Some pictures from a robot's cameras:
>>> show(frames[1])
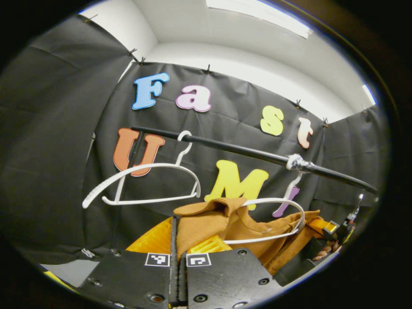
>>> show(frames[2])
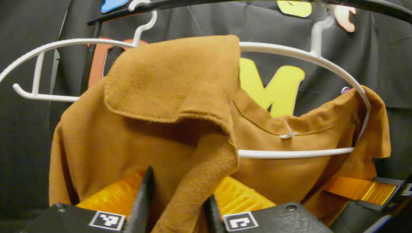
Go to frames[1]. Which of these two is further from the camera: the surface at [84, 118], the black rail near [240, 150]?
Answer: The surface at [84, 118] is more distant.
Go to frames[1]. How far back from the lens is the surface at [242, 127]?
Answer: I'd say 75.9 cm.
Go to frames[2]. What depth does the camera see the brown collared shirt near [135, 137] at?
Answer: The brown collared shirt near [135, 137] sits about 11.0 cm away.
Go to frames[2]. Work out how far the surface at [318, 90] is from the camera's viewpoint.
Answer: The depth is 61.1 cm.
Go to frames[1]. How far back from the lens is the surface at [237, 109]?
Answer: Roughly 77.8 cm.
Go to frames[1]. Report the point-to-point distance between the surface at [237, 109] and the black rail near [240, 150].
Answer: Best guess: 63.2 cm.
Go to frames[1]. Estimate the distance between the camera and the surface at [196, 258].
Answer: Looks like 6.1 cm.
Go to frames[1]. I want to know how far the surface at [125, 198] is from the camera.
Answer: Somewhere near 63.0 cm.
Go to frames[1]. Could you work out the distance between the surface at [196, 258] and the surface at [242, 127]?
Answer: Looks like 77.0 cm.
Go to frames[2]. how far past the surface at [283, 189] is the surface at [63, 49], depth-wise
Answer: Depth difference is 43.4 cm.
